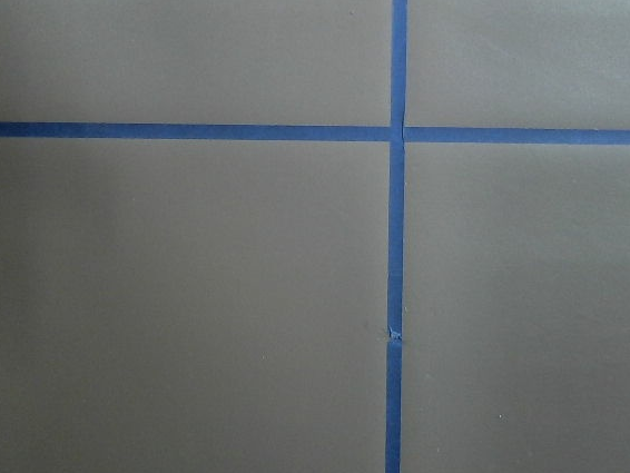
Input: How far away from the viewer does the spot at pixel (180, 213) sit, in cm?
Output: 34.2 cm.
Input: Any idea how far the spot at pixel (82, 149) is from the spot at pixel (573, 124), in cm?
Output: 32.4 cm.
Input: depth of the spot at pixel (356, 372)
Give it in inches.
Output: 13.6 in.
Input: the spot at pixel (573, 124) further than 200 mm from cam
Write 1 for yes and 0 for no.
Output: 1
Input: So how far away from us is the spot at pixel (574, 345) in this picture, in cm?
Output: 34.6 cm.
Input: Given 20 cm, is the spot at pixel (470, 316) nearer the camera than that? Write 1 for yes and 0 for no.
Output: 0
